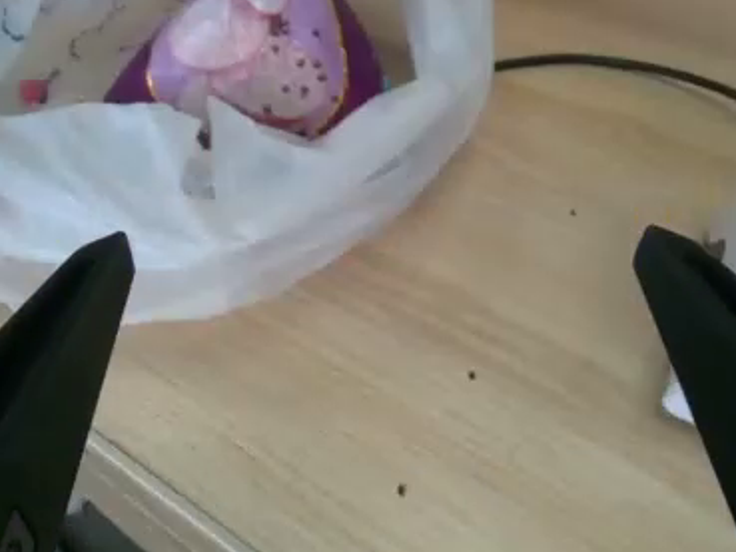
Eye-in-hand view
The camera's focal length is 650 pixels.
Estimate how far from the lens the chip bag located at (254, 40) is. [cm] 28.0cm
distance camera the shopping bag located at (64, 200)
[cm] 24.2cm
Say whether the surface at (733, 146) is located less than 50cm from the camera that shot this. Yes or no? Yes
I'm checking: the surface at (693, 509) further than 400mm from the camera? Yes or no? No
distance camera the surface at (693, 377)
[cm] 10.3cm
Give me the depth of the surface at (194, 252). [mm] 231mm
